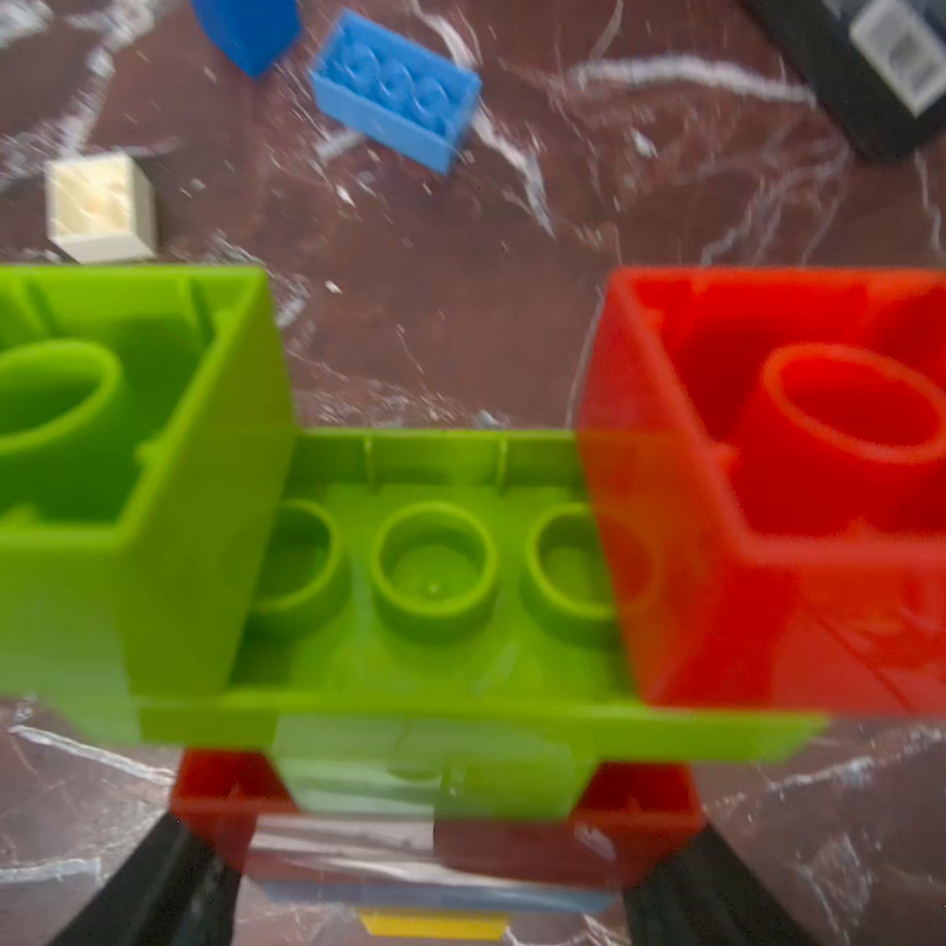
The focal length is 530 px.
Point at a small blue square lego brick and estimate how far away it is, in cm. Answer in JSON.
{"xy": [391, 90], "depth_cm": 22.4}
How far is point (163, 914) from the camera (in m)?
0.07
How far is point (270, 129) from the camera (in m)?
0.24
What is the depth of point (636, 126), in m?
0.24
